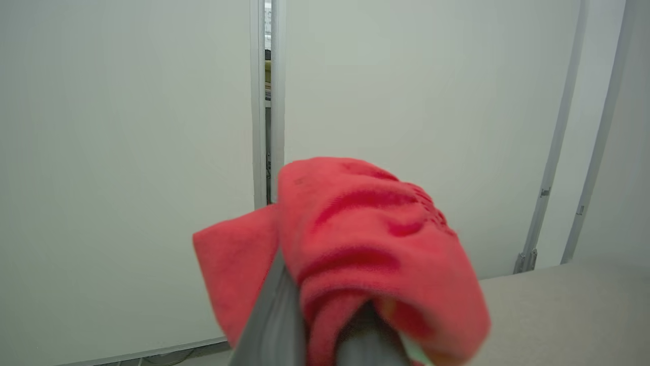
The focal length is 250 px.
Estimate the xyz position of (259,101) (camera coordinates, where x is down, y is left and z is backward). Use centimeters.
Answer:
(-19.2, 15.2, -59.5)

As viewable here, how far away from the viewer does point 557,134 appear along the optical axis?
0.904 m

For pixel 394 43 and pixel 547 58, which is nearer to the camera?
pixel 394 43

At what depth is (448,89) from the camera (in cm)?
73.5

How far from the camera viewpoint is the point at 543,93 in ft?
2.839

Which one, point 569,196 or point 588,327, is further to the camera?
point 569,196

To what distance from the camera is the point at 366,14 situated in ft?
1.972

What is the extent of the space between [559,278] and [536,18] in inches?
31.53

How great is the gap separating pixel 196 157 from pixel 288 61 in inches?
12.34

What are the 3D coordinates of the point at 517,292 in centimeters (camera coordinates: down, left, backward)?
(25.6, -44.8, -55.1)

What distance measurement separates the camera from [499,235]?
3.333 feet

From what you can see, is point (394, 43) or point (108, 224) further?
point (394, 43)

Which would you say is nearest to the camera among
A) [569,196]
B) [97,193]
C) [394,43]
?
[97,193]

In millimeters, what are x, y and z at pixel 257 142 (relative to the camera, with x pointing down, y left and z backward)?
(-96, 163, -619)

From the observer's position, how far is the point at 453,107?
75.7 centimetres

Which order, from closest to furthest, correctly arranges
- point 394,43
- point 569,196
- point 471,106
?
point 394,43
point 471,106
point 569,196

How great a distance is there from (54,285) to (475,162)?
4.091 feet

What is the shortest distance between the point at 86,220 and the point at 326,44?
685 millimetres

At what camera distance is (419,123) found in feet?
2.417

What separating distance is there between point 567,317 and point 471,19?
0.774m

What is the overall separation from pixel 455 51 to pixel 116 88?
0.854 meters

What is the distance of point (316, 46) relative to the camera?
58.9 centimetres

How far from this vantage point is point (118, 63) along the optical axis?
0.481 m
